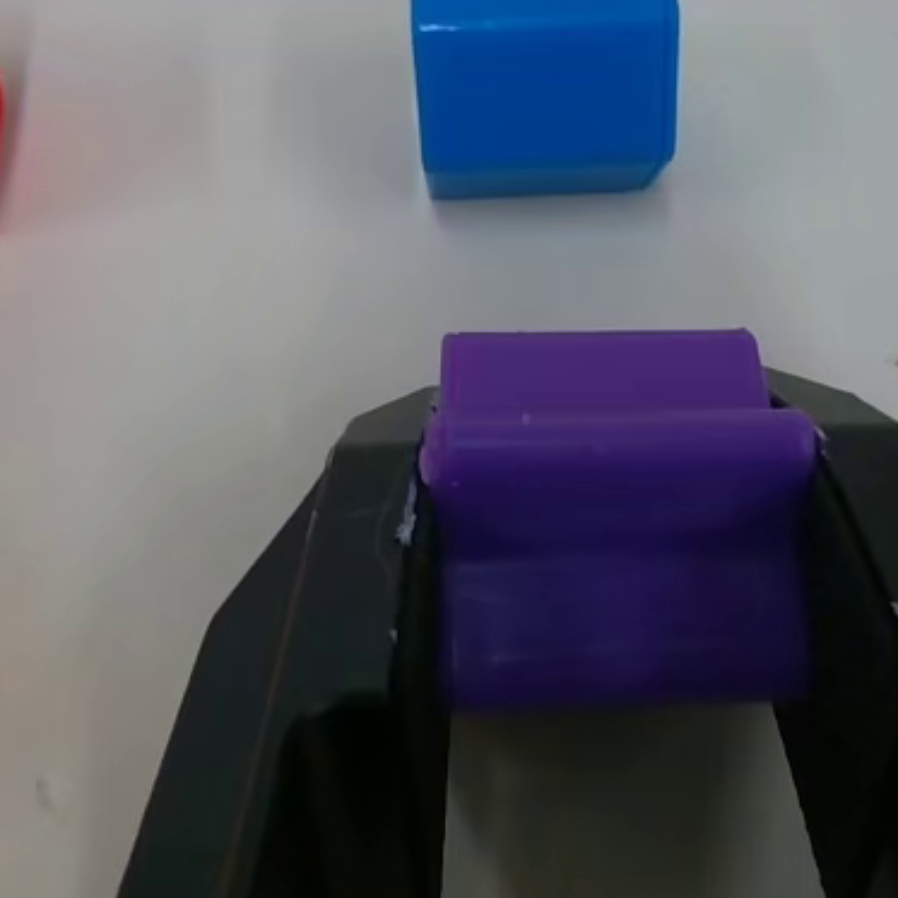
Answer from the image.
how wide the purple block at (x=619, y=475) is in centimeters? No need to be exact. -> 3 cm
Work out how far the purple block at (x=619, y=475) is from the camera's viewpoint. (in centimeters) No need to be exact. -> 7 cm
